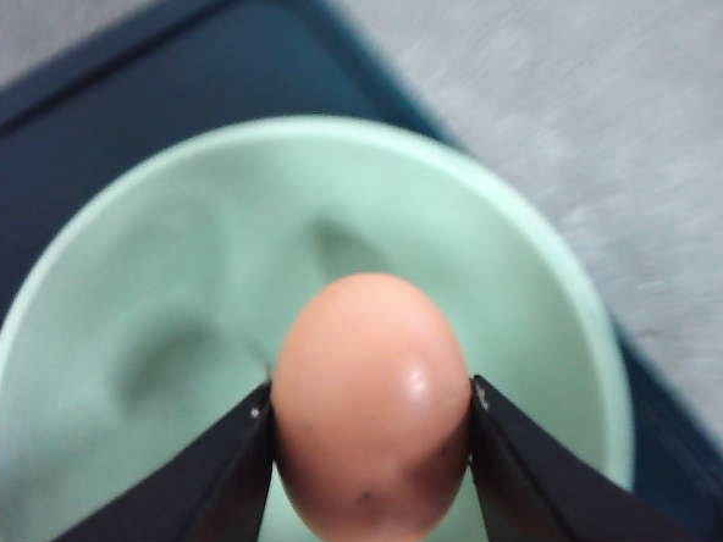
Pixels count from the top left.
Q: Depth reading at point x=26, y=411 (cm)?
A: 12.2cm
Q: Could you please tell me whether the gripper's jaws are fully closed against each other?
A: No, the jaws are partly open, with a gap between them.
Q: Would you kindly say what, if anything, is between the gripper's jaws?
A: The gripper appears to be holding a brownish-orange egg.
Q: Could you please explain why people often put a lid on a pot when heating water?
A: A lid keeps the heat in, so the water boils sooner.
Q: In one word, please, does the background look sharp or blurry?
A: Blurry
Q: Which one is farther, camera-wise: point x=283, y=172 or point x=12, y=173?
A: Point x=12, y=173
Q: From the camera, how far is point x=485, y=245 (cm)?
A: 14.4cm
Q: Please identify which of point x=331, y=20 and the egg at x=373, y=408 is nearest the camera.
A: The egg at x=373, y=408
